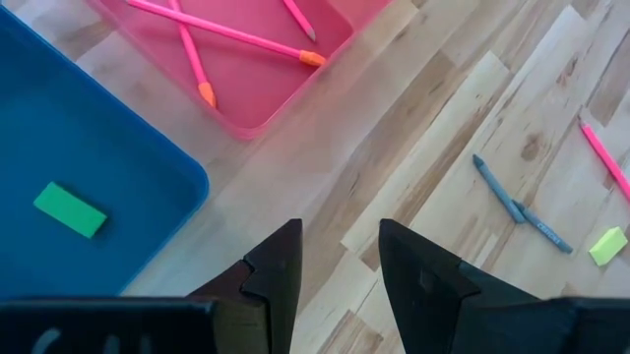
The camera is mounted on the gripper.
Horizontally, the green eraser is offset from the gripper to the left.
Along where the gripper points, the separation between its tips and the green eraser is 5 inches.
